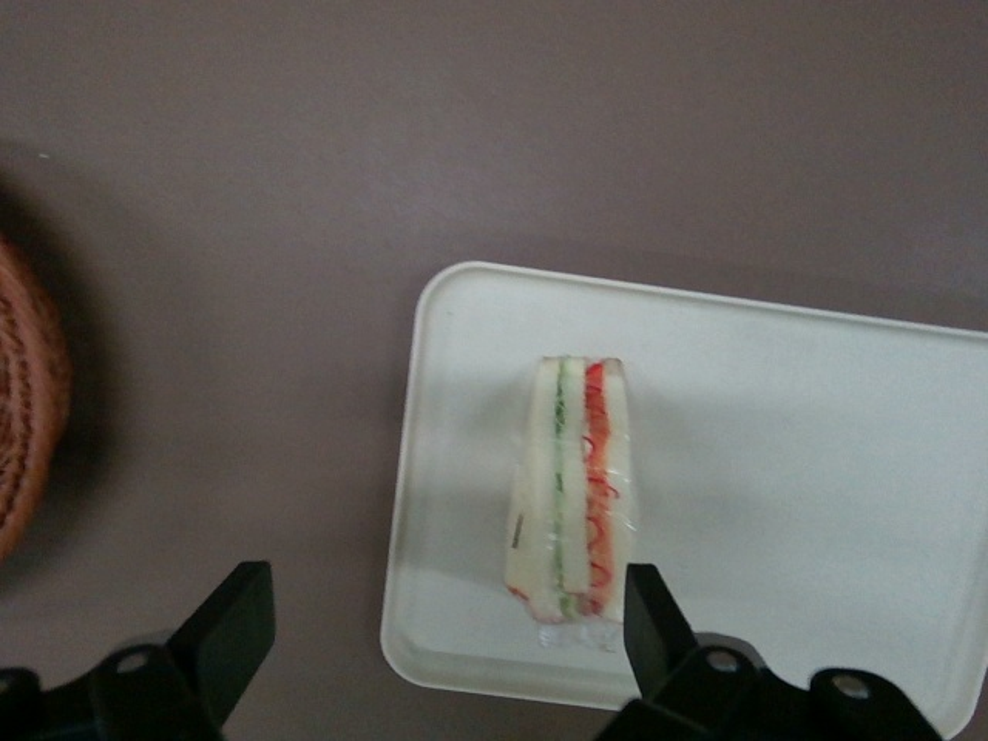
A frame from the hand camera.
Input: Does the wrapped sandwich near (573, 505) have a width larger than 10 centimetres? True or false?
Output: false
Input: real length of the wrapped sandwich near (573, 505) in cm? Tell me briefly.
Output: around 14.1 centimetres
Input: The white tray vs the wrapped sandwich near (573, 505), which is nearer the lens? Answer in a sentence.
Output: The wrapped sandwich sits closer.
